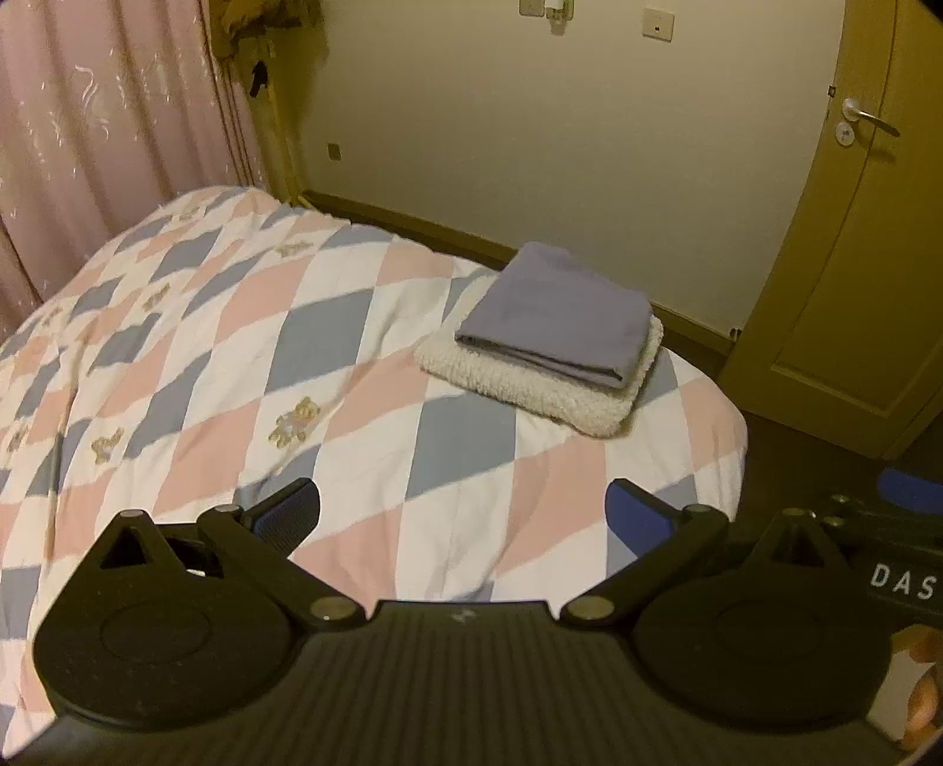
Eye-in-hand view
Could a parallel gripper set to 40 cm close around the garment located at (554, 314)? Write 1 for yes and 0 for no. 1
